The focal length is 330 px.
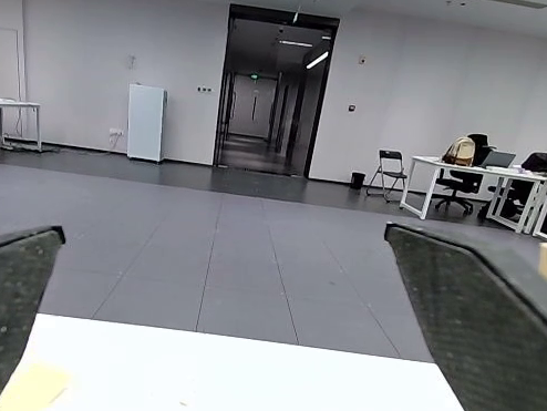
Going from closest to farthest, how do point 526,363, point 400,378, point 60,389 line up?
1. point 526,363
2. point 60,389
3. point 400,378

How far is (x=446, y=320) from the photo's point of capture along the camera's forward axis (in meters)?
0.07

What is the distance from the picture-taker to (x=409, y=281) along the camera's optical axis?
8.7 centimetres

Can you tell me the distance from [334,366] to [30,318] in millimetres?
404

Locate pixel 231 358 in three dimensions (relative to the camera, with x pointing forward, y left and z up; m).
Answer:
(0.393, 0.050, -0.185)

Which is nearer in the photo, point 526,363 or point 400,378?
point 526,363

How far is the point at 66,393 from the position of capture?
300 mm

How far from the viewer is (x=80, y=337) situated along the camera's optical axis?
37.8cm

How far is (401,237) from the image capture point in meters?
0.09

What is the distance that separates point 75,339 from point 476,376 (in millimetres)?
429

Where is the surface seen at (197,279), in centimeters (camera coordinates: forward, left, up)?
(190.0, 44.4, -43.2)

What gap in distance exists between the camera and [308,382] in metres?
0.38

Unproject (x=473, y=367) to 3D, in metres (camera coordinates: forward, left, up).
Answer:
(0.066, -0.038, -0.031)

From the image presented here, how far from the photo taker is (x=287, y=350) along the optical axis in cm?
42.7

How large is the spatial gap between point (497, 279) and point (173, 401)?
34.3cm

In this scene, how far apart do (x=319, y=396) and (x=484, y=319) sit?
0.35m

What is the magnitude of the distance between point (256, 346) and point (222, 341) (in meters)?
0.04

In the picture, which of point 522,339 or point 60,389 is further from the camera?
point 60,389

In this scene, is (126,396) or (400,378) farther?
(400,378)

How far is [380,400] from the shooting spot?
14.74 inches

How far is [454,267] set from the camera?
0.234ft

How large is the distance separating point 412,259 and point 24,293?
0.09 metres

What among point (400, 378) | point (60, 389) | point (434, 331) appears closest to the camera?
point (434, 331)
